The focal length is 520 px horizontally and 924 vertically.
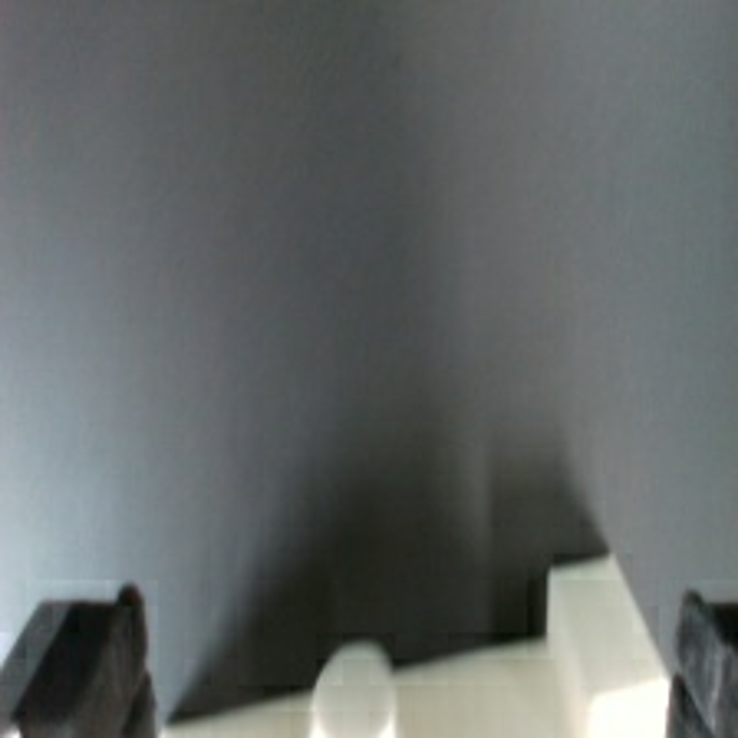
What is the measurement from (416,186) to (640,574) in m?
0.10

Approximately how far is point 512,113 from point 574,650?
0.276 feet

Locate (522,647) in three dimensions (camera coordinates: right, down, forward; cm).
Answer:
(4.7, 5.1, 16.6)

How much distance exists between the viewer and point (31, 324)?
12.8 centimetres

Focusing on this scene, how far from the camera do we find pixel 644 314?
0.14 metres

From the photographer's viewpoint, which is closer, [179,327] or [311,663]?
[179,327]

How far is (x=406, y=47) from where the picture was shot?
122 millimetres

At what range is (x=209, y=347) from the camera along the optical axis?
0.13 m

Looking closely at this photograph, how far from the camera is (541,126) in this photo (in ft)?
0.42

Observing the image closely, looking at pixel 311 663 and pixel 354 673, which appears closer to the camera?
pixel 354 673

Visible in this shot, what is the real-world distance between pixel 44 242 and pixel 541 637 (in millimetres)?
153

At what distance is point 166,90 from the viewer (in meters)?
0.12

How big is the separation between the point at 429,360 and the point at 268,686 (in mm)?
77

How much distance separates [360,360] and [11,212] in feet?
0.28

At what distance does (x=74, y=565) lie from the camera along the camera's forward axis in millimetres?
145

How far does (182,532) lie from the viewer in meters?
0.15

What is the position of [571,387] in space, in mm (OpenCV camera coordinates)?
(56, 4, 147)

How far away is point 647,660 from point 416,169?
0.10 metres

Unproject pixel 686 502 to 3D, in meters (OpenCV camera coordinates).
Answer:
(0.096, 0.024, 0.161)

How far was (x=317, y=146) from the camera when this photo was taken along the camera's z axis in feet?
0.41

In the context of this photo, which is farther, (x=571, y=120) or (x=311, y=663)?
(x=311, y=663)
